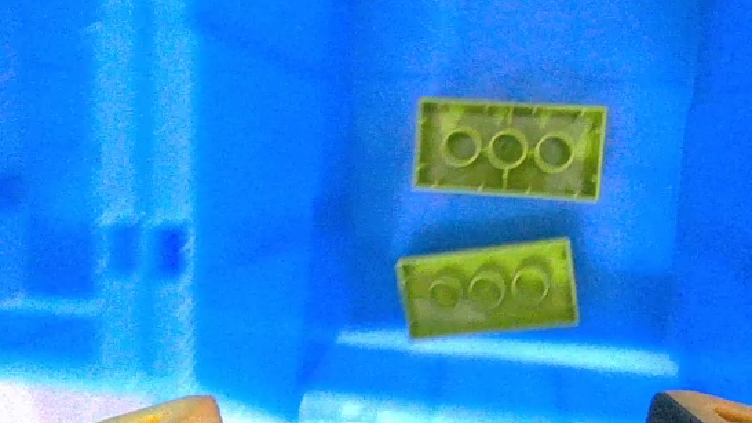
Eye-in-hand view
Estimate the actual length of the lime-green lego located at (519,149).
6 cm
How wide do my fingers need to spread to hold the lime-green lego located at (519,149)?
3 cm
